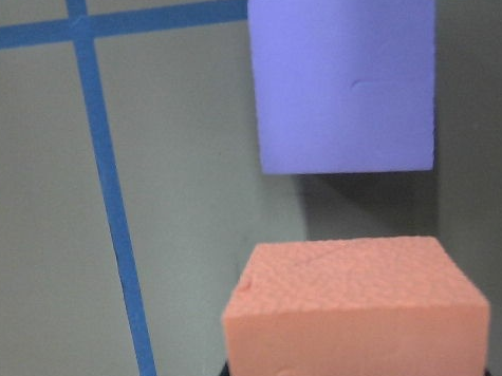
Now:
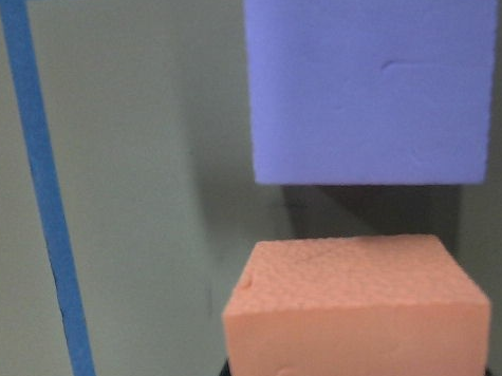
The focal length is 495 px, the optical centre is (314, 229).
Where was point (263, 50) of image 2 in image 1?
[264, 76]
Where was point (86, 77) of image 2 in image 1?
[139, 97]
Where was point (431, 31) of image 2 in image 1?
[386, 57]
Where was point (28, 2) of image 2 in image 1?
[96, 40]
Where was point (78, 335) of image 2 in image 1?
[135, 302]
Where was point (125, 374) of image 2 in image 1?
[171, 334]
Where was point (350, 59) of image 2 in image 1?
[327, 80]
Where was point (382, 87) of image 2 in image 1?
[351, 99]
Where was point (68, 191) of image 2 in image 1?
[126, 187]
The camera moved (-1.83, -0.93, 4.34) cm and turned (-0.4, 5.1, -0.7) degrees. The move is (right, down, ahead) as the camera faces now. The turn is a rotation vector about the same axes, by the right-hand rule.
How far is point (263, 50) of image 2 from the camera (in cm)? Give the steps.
Same point in image 1: (264, 76)
Lens distortion: small
Corrected for the turn = (264, 76) rotated by (0.4, -5.1, 0.7) degrees = (221, 69)
Shift in x = 221 − 263 = -42 px
Pixels from centre = 221 − 314 = -93 px
Depth = (focal length × move right − pixels from centre × move ahead) / shift = (495 × (-1.83) − (-93) × 4.34) / (-42) = (-905.85 − (-403.62)) / (-42) = -502.23 / (-42) = 12.0 cm
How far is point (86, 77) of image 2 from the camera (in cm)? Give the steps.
Same point in image 1: (139, 97)
Lens distortion: small
Corrected for the turn = (139, 97) rotated by (0.4, -5.1, 0.7) degrees = (89, 86)
Shift in y = 86 − 77 = 9 px, too small to triangulate
Depth ≈ 18.2 cm
